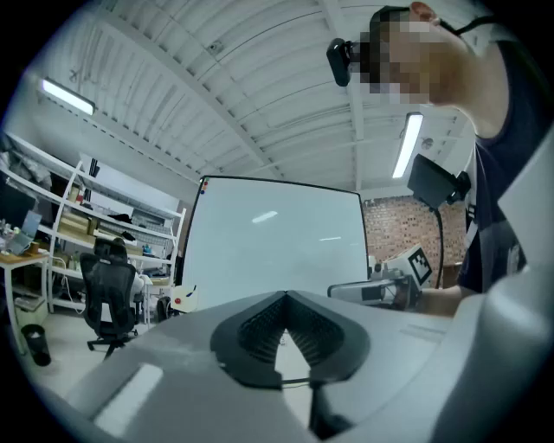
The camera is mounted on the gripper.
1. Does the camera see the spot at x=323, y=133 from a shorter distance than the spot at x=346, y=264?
No
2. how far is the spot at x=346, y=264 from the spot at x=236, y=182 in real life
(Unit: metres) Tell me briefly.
Somewhere around 0.87 metres.
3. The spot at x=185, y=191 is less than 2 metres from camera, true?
No
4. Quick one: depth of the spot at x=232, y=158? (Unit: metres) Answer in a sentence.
I'd estimate 2.03 metres.
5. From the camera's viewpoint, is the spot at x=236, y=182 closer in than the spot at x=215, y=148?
Yes
